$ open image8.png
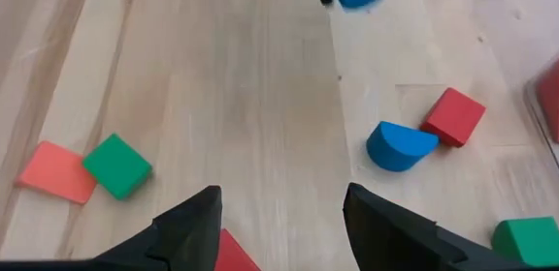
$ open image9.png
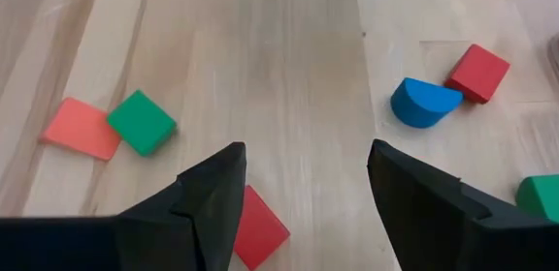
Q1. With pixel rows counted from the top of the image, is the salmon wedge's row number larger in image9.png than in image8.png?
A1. No

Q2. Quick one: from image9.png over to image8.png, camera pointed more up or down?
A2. Up

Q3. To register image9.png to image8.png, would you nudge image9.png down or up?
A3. Down

